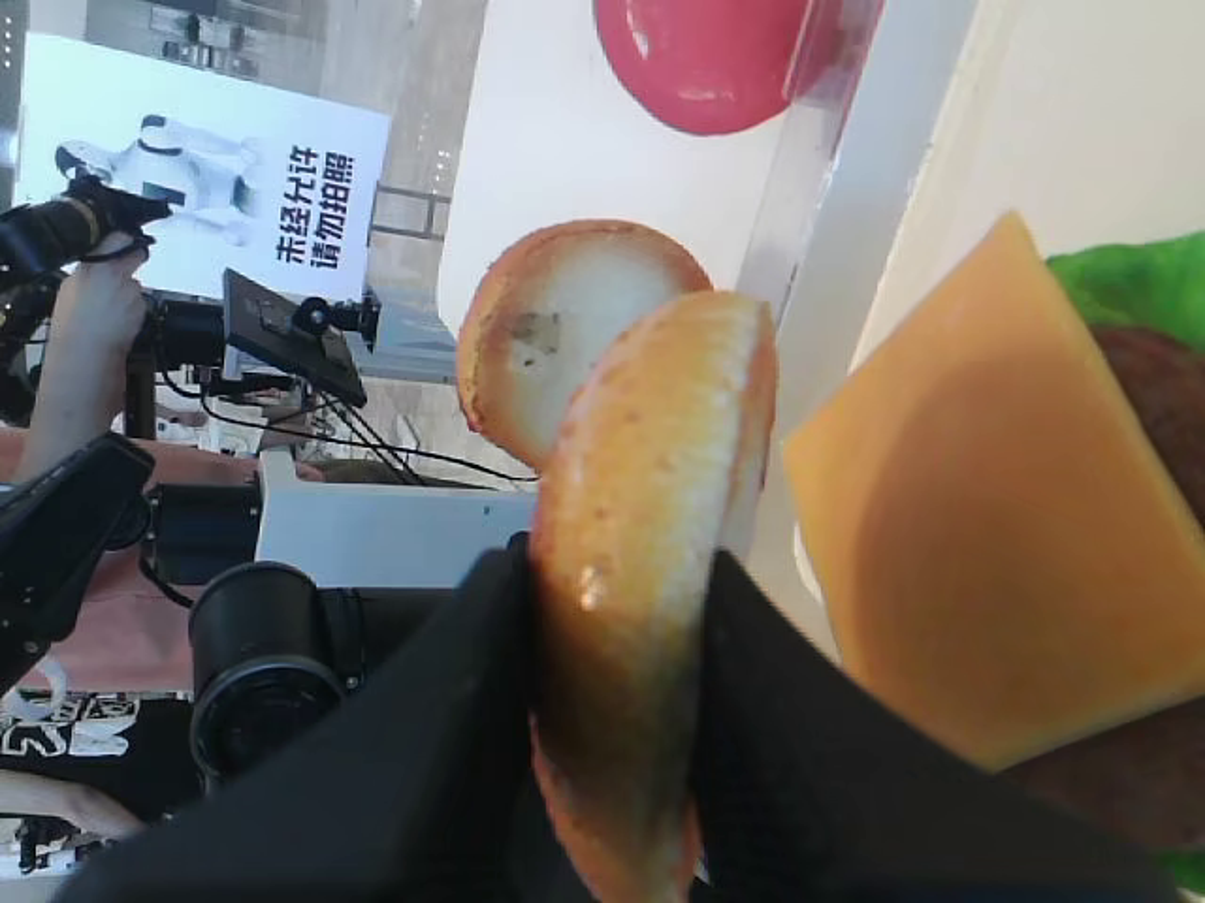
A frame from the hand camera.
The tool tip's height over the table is 13 cm.
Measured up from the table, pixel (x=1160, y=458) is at 5 cm.
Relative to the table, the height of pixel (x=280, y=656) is 13 cm.
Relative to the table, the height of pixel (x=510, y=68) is 0 cm.
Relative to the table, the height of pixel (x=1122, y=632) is 5 cm.
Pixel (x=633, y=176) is 0 cm above the table.
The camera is 19 cm above the table.
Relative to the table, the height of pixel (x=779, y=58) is 3 cm.
